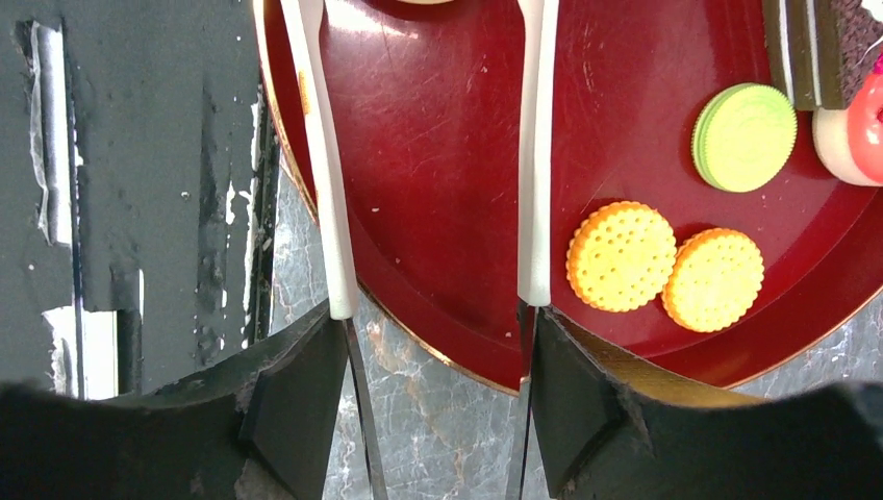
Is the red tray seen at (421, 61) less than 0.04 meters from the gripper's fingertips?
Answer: no
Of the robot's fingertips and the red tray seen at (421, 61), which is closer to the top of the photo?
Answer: The red tray seen at (421, 61) is closer to the top edge than the robot's fingertips.
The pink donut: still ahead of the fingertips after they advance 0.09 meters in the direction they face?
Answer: no
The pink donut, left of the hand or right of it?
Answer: To reach the pink donut, the hand has to go right.
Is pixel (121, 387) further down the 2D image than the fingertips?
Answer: Yes.
